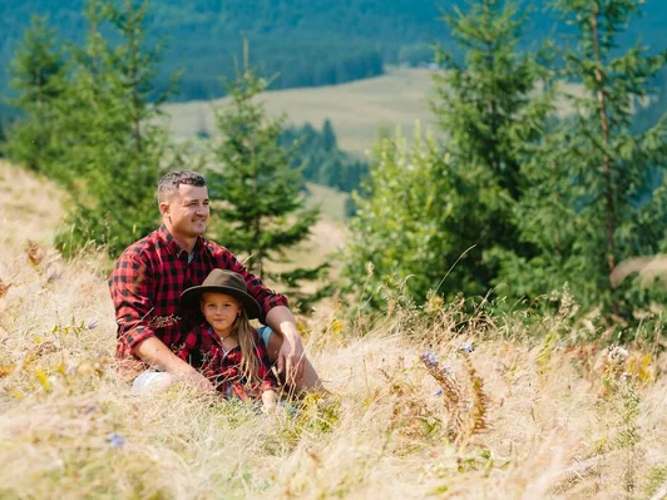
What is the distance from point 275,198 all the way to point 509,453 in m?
10.5

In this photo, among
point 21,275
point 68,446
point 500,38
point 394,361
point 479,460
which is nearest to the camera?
point 68,446

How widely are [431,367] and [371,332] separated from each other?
81.2 inches

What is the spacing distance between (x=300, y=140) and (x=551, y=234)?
5003 mm

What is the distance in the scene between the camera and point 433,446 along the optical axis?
397 centimetres

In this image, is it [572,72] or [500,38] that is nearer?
[572,72]

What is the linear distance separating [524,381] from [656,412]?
0.82m

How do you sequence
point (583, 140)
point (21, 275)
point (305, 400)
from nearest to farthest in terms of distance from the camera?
point (305, 400)
point (21, 275)
point (583, 140)

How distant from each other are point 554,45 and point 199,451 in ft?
39.8

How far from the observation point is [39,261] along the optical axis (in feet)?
21.7

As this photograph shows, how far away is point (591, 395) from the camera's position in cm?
522

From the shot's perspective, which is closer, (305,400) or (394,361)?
(305,400)

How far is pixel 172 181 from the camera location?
488cm

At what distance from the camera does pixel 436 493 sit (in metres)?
3.18

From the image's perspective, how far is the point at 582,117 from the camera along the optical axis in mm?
13234

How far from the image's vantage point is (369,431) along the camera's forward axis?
13.1 ft

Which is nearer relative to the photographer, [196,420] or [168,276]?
[196,420]

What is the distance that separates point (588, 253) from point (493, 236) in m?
2.61

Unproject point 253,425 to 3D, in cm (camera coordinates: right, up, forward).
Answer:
(-39, -86, 405)

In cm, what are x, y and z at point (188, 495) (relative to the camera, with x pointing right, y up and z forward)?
(-51, -87, 293)

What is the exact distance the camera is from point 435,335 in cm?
608

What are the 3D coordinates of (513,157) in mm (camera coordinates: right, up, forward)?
(3327, 1716, 15183)

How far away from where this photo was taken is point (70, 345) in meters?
4.71
